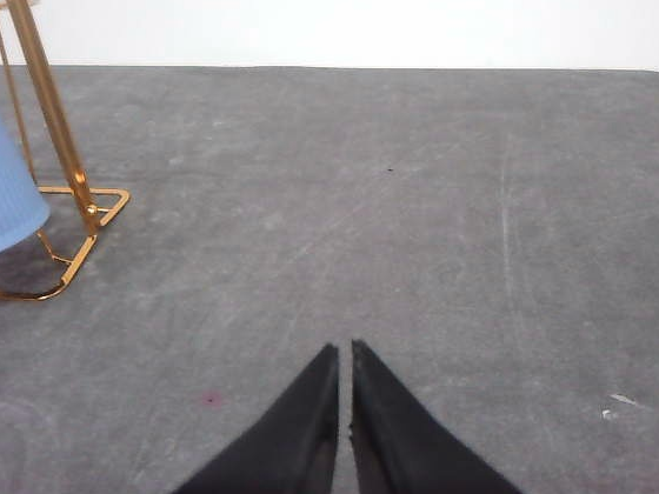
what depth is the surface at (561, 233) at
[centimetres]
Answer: 36.7 centimetres.
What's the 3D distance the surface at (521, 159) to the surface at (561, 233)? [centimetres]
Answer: 11.8 centimetres.
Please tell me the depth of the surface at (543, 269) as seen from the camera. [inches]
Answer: 13.1 inches.
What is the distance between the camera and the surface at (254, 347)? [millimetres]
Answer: 284 millimetres.
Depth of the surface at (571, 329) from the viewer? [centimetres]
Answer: 29.0 centimetres.
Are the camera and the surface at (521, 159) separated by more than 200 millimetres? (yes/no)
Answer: Yes.
